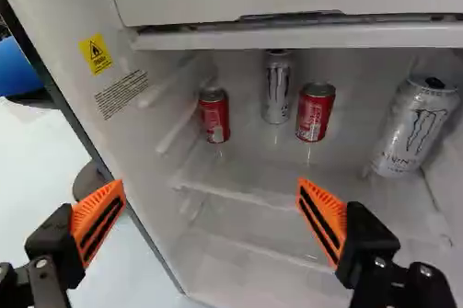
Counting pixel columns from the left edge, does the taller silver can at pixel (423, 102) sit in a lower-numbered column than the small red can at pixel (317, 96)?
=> no
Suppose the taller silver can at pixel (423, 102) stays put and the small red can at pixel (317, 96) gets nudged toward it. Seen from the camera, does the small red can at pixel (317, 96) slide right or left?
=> right
